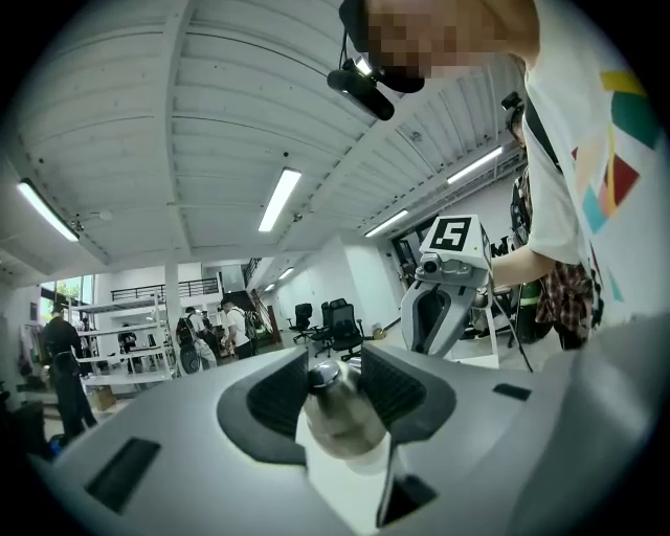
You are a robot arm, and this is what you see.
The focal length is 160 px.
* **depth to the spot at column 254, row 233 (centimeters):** 304.5
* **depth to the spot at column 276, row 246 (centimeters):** 379.0
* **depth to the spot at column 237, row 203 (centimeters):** 207.5
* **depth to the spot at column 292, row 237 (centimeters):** 334.8
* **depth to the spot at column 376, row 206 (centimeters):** 354.8
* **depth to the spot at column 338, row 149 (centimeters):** 175.5
